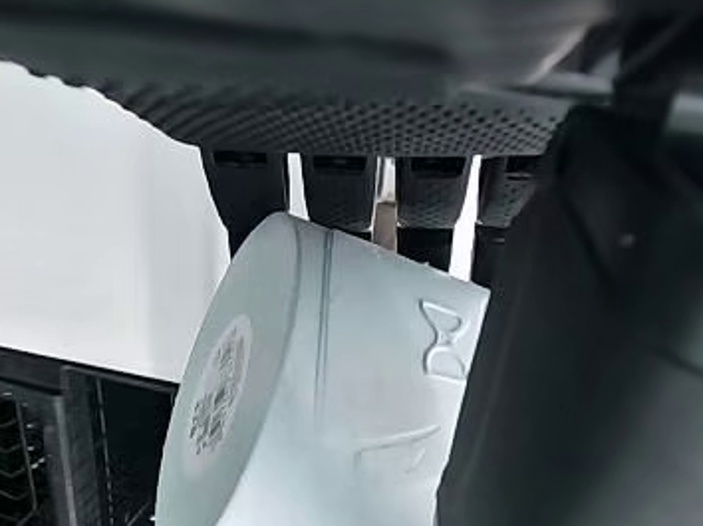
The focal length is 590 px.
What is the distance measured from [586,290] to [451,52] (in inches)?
0.90

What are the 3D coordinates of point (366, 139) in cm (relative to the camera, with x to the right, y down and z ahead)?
(0.2, -1.8, 9.1)

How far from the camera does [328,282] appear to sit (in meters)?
0.098

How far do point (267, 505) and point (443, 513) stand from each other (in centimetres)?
3.1

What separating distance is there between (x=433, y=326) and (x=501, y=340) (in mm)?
43

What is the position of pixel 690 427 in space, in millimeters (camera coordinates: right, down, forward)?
(27, 13, 45)

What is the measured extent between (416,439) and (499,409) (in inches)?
1.51

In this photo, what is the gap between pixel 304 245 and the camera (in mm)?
102

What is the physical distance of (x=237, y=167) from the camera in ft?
0.408

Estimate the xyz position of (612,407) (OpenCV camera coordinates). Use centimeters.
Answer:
(2.2, 1.2, 4.7)

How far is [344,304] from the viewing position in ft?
0.318

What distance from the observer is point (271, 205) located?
13.5cm

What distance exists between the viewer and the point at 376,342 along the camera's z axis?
0.096 meters

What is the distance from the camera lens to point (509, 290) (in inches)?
2.32

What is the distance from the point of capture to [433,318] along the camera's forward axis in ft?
0.340

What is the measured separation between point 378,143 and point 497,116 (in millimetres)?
20

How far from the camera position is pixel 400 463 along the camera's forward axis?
0.092 metres

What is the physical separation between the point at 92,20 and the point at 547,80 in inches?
1.52
